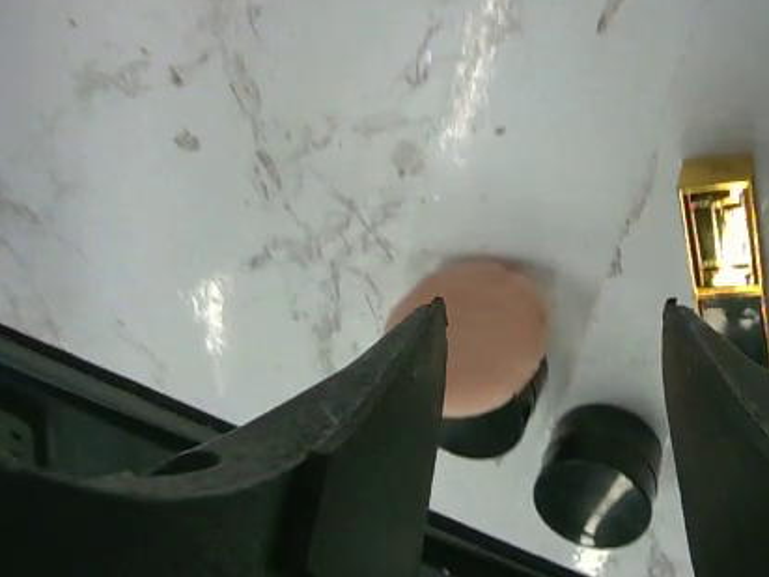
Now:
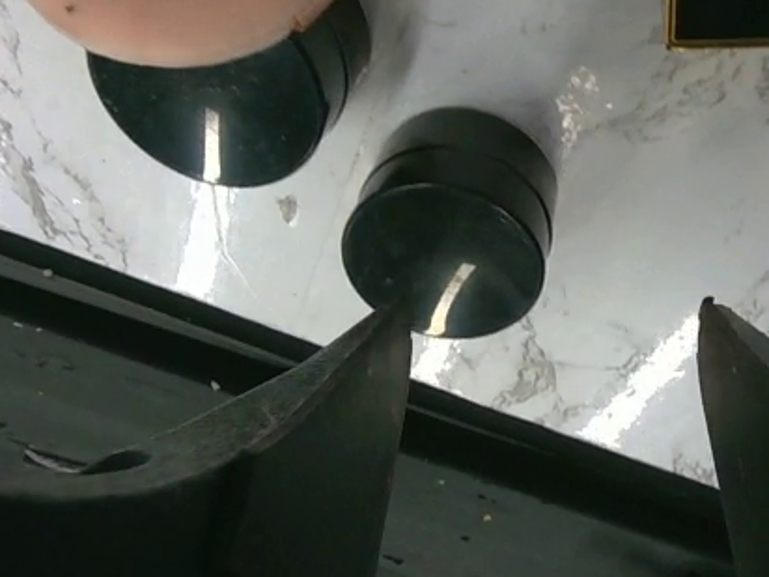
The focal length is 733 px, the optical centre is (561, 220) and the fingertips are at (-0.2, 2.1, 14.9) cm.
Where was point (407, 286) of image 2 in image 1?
[569, 517]
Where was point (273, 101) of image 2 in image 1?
[500, 425]
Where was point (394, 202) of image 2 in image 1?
[559, 471]
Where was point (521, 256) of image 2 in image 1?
[634, 499]
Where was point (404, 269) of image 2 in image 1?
[567, 508]
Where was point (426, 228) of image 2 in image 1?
[579, 484]
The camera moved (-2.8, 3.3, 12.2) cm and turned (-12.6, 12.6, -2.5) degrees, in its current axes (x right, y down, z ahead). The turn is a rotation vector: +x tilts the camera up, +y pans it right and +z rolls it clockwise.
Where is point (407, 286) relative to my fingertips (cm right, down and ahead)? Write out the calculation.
Same point in image 1: (569, 517)
Lens distortion: small
Corrected for the turn = (569, 517) rotated by (12.6, -12.6, 2.5) degrees = (400, 343)
Parallax in y = 343 - 286 = 57 px
Pixels from centre = 343 - 220 = 123 px
Depth = (focal length * move down - pixels from centre * move ahead) / parallax = (733 * 3.3 - 123 * 12.2) / 57 = (2418.9 - 1500.6) / 57 = 918.3 / 57 = 16.1 cm
Right of the camera = (x - centre x) * depth / focal length = (407 - 561) * 16.1 / 733 = -3.4 cm
Down from the camera = (y - centre y) * depth / focal length = (286 - 220) * 16.1 / 733 = 1.4 cm
From the fingertips = (right, down, depth) - fingertips = (-3.4, 1.4, 16.1) - (-0.2, 2.1, 14.9) = (-3.2, -0.7, 1.2) cm
If I closed now, would that point be between the fingertips? maybe
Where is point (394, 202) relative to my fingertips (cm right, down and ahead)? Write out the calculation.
Same point in image 1: (559, 471)
Lens distortion: small
Corrected for the turn = (559, 471) rotated by (12.6, -12.6, 2.5) degrees = (391, 301)
Parallax in y = 301 - 202 = 99 px
Pixels from centre = 301 - 220 = 81 px
Depth = (focal length * move down - pixels from centre * move ahead) / parallax = (733 * 3.3 - 81 * 12.2) / 99 = (2418.9 - 988.2) / 99 = 1430.7 / 99 = 14.5 cm
Right of the camera = (x - centre x) * depth / focal length = (394 - 561) * 14.5 / 733 = -3.3 cm
Down from the camera = (y - centre y) * depth / focal length = (202 - 220) * 14.5 / 733 = -0.4 cm
From the fingertips = (right, down, depth) - fingertips = (-3.3, -0.4, 14.5) - (-0.2, 2.1, 14.9) = (-3.1, -2.5, -0.4) cm
If I closed now, would that point be between the fingertips? no
